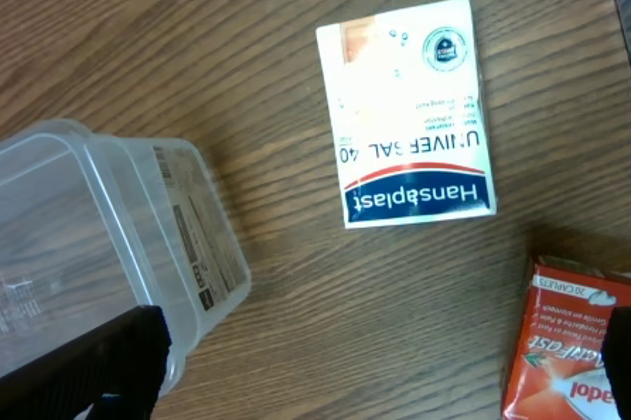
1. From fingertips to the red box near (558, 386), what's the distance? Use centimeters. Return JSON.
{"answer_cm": 18.6}
